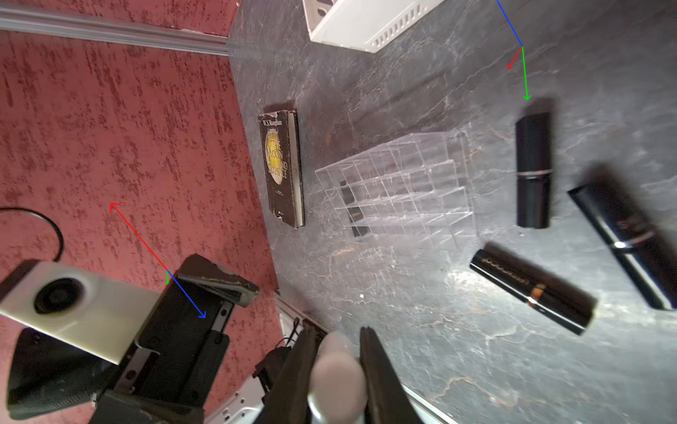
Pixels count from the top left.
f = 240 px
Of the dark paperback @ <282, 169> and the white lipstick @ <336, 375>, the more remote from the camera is the dark paperback.
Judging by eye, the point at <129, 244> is 0.574 m from the camera.
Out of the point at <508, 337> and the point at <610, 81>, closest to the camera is the point at <610, 81>.
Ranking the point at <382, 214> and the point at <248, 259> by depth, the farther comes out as the point at <248, 259>.
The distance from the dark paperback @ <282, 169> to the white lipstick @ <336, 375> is 0.451 m.
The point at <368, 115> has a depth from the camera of 0.301 m.
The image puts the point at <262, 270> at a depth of 0.763 m.
